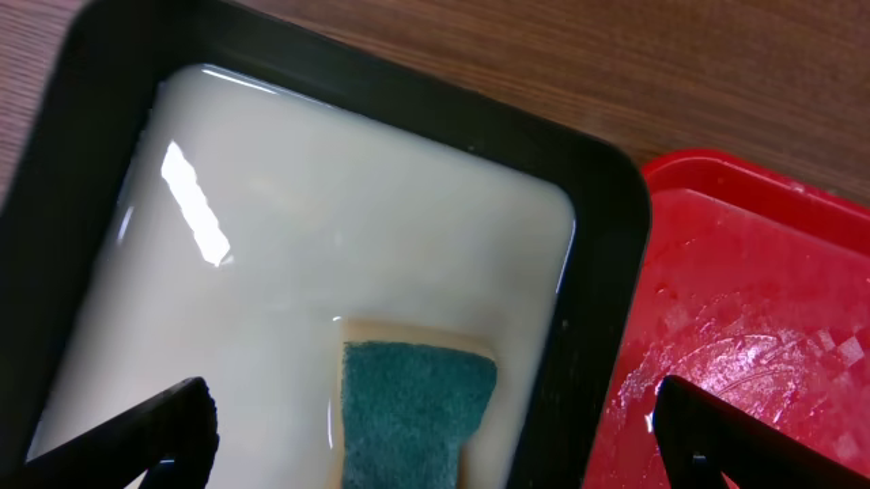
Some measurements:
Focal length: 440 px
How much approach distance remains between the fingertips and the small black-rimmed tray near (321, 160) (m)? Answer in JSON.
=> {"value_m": 0.096}
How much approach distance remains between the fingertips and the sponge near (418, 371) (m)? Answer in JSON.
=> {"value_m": 0.041}
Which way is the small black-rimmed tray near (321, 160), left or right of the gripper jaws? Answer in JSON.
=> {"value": "left"}
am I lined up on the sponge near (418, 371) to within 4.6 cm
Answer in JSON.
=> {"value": true}
